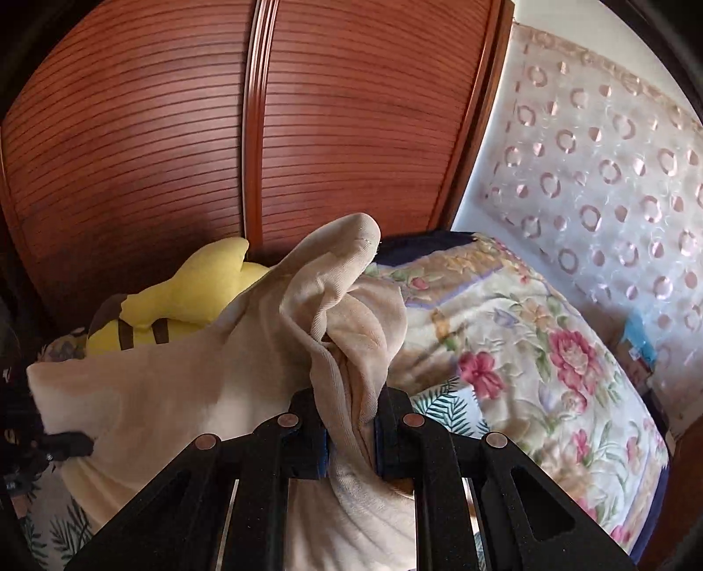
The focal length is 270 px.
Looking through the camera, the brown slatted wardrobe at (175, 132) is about 37 cm away.
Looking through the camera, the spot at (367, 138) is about 60 cm away.
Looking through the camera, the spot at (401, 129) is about 62 cm away.
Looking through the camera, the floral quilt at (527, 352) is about 67 cm away.
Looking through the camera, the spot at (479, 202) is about 165 cm away.
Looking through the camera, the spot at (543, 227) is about 130 cm away.
